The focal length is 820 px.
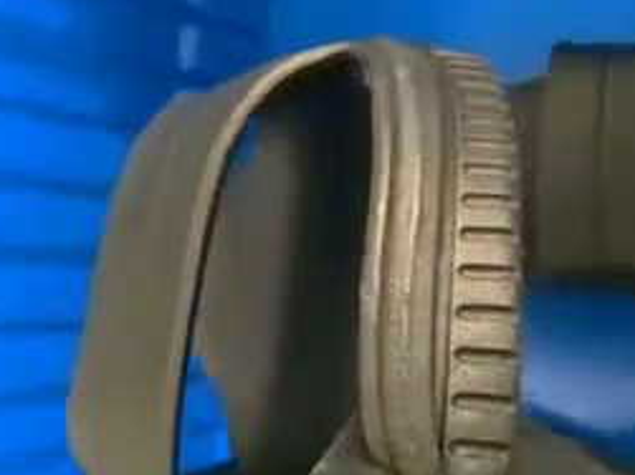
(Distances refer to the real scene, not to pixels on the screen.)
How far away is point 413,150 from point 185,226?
4.2cm

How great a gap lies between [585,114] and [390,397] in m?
0.253

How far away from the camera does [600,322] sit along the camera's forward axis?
348 millimetres

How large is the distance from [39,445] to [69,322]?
0.060 meters

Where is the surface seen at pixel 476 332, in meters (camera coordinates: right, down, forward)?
(0.018, 0.011, 0.093)

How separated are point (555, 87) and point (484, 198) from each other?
24.3 cm

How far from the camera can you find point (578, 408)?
13.82 inches

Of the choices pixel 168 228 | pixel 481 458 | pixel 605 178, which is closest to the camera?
pixel 481 458

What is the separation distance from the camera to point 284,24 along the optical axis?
468mm

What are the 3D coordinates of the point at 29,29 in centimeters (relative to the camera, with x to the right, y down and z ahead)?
(-12.5, -9.0, 37.4)

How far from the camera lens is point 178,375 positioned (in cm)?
12.6

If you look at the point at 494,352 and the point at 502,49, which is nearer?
the point at 494,352

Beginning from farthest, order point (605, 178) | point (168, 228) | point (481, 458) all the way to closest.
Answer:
point (605, 178), point (168, 228), point (481, 458)

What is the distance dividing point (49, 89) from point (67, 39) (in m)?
0.025

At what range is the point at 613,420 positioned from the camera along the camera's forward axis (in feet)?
1.120

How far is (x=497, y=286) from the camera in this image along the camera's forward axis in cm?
9.5

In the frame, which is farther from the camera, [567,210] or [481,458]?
[567,210]

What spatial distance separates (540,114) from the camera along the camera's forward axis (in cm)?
33.2

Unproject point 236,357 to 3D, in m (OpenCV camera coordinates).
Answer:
(-0.015, 0.023, 0.159)

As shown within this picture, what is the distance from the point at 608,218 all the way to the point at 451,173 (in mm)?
230

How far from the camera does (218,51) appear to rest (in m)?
0.453

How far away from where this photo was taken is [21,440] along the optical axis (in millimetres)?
383
